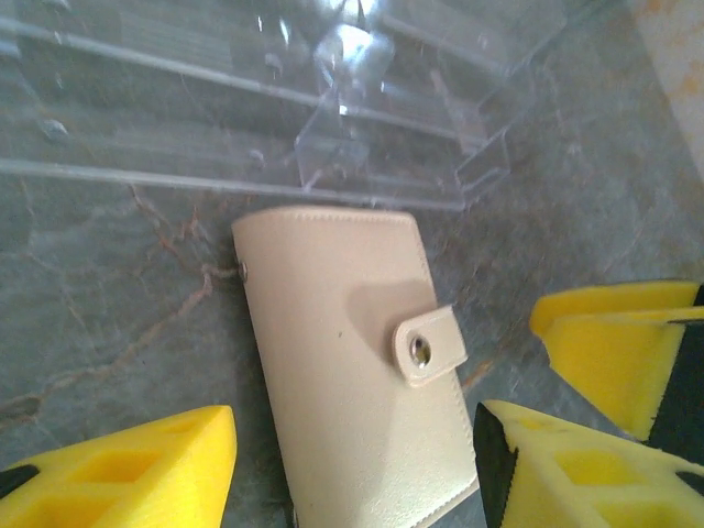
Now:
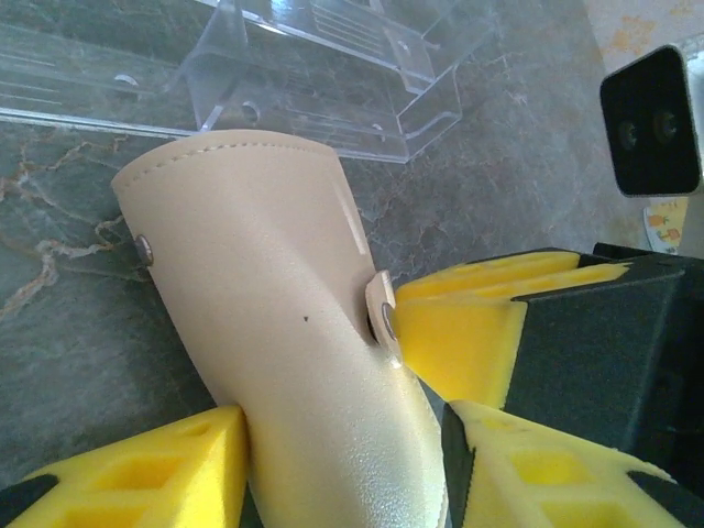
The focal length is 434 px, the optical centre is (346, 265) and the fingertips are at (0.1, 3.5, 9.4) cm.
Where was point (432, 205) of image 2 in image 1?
[486, 245]
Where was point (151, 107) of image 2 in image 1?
[271, 172]
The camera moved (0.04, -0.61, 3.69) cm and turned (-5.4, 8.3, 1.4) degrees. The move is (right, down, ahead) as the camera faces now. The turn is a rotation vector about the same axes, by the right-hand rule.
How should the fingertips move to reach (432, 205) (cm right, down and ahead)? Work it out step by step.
Match in image 1: (486, 245)
Lens distortion: small
Without the rotation = (486, 245) rotated by (5.4, -8.3, -1.4) degrees = (419, 202)
Parallax in x = 419 − 432 = -13 px
Pixels from centre = 419 − 346 = 73 px
Depth = (focal length × move right − pixels from centre × move ahead) / parallax = (434 × 0.04 − 73 × 3.69) / (-13) = (17.36 − 269.37) / (-13) = -252.01 / (-13) = 19.4 cm
Right of the camera = (x − centre x) × depth / focal length = (432 − 346) × 19.4 / 434 = 3.8 cm
Down from the camera = (y − centre y) × depth / focal length = (205 − 265) × 19.4 / 434 = -2.7 cm
From the fingertips = (right, down, depth) − fingertips = (3.8, -2.7, 19.4) − (0.1, 3.5, 9.4) = (3.7, -6.2, 10.0) cm
If I closed now, would that point be between the fingertips? no
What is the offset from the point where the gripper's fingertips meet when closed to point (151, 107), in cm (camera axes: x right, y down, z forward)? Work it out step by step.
Match in image 1: (271, 172)
Lens distortion: small
Without the rotation = (271, 172) rotated by (5.4, -8.3, -1.4) degrees = (198, 127)
Parallax in x = 198 − 151 = 47 px
Pixels from centre = 198 − 346 = -148 px
Depth = (focal length × move right − pixels from centre × move ahead) / parallax = (434 × 0.04 − (-148) × 3.69) / 47 = (17.36 − (-546.12)) / 47 = 563.48 / 47 = 12.0 cm
Right of the camera = (x − centre x) × depth / focal length = (151 − 346) × 12.0 / 434 = -5.4 cm
Down from the camera = (y − centre y) × depth / focal length = (107 − 265) × 12.0 / 434 = -4.4 cm
From the fingertips = (right, down, depth) − fingertips = (-5.4, -4.4, 12.0) − (0.1, 3.5, 9.4) = (-5.5, -7.9, 2.6) cm
If I closed now, would that point be between the fingertips? no
